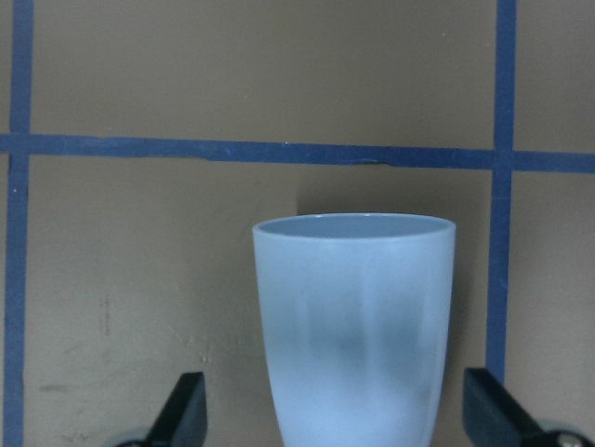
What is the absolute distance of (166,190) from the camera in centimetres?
20.9

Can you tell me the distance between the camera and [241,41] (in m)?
0.21

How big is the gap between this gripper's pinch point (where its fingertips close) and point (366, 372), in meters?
0.02

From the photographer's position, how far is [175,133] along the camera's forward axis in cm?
20.8

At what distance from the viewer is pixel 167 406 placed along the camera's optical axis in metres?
0.12

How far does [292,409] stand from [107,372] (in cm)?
10.3

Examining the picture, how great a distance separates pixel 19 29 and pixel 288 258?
6.90 inches

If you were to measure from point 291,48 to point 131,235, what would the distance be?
0.390 ft

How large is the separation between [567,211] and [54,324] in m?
0.26

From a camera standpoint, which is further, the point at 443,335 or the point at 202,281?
the point at 202,281

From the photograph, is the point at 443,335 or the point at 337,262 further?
the point at 443,335

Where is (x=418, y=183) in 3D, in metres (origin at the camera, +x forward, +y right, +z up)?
(0.211, 0.059, 0.020)

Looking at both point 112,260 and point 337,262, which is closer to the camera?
point 337,262

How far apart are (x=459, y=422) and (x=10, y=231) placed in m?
0.24

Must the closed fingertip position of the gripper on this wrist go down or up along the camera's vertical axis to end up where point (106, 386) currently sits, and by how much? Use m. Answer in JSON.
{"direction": "down", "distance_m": 0.022}

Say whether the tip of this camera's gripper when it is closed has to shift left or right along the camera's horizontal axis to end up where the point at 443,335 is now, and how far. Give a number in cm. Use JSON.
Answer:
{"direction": "right", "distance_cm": 4.6}

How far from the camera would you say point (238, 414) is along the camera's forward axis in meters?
0.21

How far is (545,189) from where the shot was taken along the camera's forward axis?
0.21 meters

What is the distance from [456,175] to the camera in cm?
21.2

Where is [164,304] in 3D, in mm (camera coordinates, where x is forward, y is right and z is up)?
(211, -66, -39)

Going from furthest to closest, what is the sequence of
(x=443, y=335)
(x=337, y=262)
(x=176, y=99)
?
(x=176, y=99) > (x=443, y=335) > (x=337, y=262)

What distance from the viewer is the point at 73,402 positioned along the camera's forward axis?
0.692 feet

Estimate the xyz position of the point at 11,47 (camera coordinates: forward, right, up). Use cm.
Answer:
(20.6, -13.8, 8.5)

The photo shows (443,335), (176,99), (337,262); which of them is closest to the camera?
(337,262)

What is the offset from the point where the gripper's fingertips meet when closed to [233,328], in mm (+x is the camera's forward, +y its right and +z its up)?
(52, -44, 7)

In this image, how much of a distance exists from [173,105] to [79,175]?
5.6 centimetres

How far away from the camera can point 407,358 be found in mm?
154
